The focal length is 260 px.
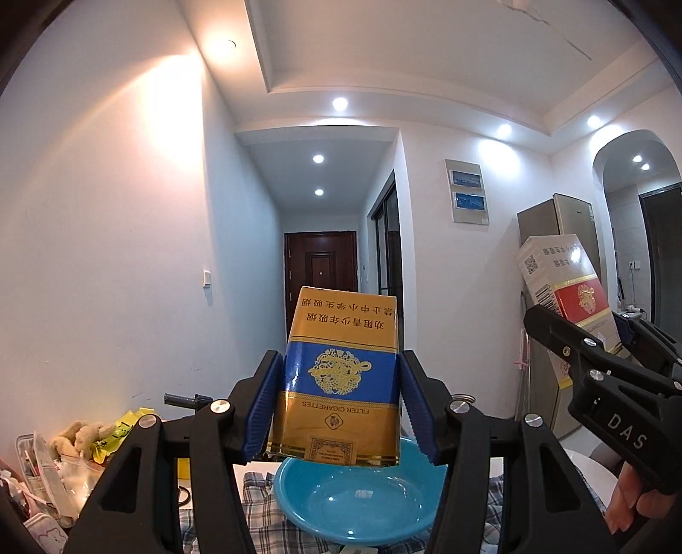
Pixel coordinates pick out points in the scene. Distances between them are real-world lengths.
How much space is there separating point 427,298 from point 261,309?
1654 millimetres

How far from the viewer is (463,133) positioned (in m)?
1.694

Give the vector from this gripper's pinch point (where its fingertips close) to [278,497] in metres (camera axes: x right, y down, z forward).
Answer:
(-0.105, 0.321, 0.199)

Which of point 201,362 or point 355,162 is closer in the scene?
point 201,362

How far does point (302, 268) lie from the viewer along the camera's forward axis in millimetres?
4176

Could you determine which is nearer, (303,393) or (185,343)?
(303,393)

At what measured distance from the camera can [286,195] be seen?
3217 mm

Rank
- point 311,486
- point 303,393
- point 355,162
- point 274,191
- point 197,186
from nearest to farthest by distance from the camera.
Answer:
1. point 303,393
2. point 311,486
3. point 197,186
4. point 355,162
5. point 274,191

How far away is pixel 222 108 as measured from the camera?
1300 millimetres

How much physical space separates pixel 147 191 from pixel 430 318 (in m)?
1.698

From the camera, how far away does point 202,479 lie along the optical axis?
4.5 centimetres

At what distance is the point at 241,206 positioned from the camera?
76.43 inches

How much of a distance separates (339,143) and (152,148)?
162.2cm

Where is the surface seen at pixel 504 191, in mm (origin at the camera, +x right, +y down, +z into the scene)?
(1309, -766, 1698)

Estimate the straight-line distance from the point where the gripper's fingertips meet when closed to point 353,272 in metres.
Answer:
4.116

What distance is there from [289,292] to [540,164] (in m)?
3.840

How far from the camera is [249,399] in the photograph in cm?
8.1

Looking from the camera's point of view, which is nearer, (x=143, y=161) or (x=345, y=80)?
(x=143, y=161)

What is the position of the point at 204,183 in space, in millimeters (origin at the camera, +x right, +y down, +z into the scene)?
(-754, -576, 1236)

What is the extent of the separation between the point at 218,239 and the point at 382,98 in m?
1.433

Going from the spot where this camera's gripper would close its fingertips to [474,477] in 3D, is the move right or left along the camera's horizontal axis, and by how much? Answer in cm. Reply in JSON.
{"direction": "right", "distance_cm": 3.4}

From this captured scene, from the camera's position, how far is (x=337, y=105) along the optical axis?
58.95 inches

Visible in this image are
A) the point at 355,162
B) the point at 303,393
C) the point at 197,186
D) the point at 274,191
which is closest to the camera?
the point at 303,393

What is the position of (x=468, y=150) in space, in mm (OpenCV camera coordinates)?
(1017, -1087, 1691)

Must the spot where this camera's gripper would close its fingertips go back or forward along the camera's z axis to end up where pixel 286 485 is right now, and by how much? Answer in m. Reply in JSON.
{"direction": "forward", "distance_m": 0.243}

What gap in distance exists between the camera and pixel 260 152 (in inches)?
81.05

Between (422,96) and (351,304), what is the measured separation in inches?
73.94
